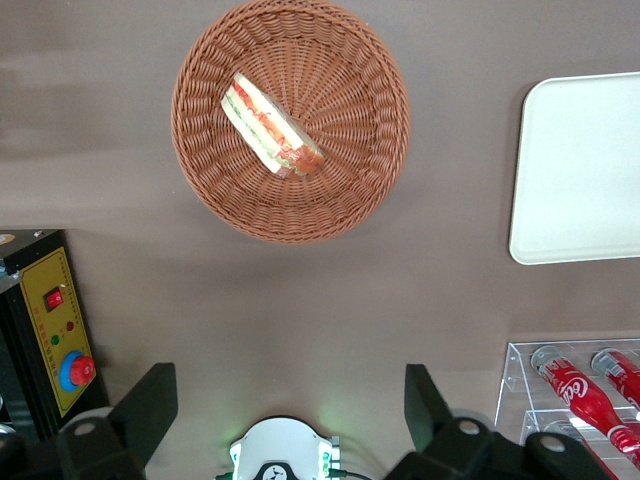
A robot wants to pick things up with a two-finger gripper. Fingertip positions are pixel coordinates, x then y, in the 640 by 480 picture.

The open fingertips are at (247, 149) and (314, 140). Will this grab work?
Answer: No

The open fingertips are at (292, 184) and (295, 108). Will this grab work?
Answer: Yes

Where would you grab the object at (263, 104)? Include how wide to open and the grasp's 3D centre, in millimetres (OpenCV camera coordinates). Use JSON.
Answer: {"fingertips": [[257, 169], [300, 115]], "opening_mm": 78, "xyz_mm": [-50, -116, 438]}

